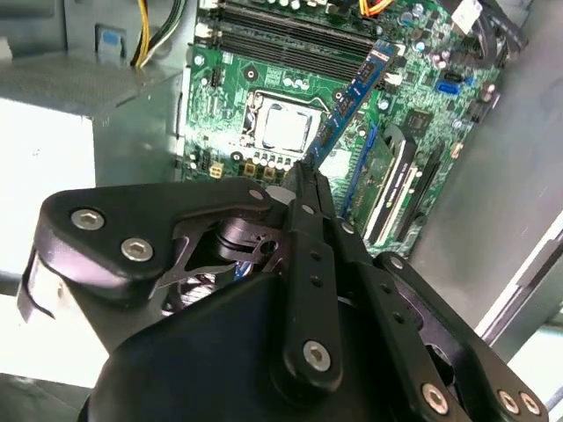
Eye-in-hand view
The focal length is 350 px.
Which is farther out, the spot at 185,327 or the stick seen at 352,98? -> stick seen at 352,98
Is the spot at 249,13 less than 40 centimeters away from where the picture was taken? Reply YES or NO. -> YES.
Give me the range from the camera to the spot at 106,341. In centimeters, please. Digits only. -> 6
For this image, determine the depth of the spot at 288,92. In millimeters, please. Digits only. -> 293
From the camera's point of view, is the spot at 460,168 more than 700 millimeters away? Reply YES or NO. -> NO.
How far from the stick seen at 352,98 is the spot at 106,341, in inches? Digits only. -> 6
